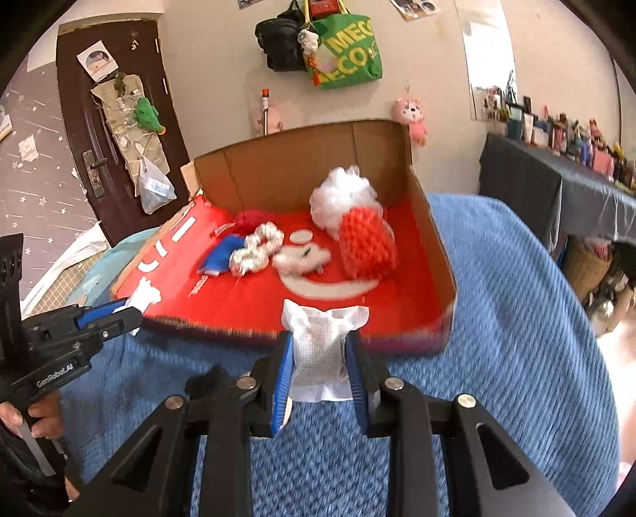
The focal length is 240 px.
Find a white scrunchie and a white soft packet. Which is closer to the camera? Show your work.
White scrunchie: at (253, 257), depth ≈ 28.0 cm
White soft packet: at (318, 378), depth ≈ 11.7 cm
Comparison: 11.7 < 28.0
Closer: white soft packet
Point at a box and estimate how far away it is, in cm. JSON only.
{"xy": [272, 173], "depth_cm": 35.4}
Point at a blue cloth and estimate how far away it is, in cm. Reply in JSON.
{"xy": [522, 348], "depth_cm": 14.9}
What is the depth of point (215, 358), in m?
0.204
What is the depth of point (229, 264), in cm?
29.1
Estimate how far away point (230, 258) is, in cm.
28.4
